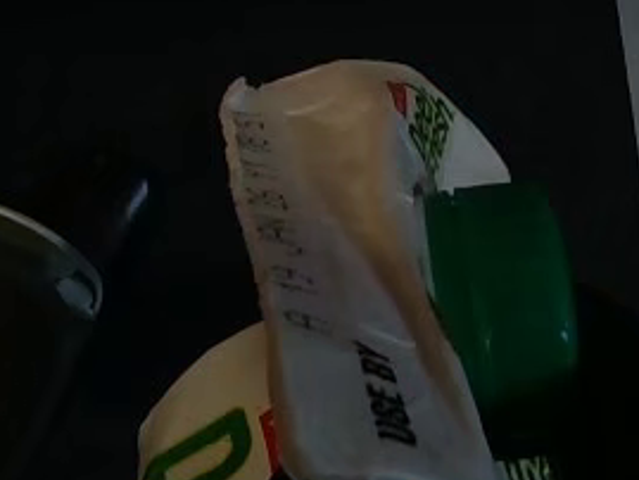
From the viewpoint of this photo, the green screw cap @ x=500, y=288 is 7.9 centimeters away.
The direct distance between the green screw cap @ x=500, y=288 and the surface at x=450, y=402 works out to 1.3 centimeters.
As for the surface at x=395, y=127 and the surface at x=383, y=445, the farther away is the surface at x=395, y=127.
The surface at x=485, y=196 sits 8.9 centimeters from the camera.
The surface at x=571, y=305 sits 8.0 centimeters from the camera.
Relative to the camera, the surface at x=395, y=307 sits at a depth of 7.4 centimeters.
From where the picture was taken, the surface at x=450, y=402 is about 7.1 centimeters away.
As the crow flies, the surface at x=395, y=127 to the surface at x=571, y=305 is 2.8 centimeters.
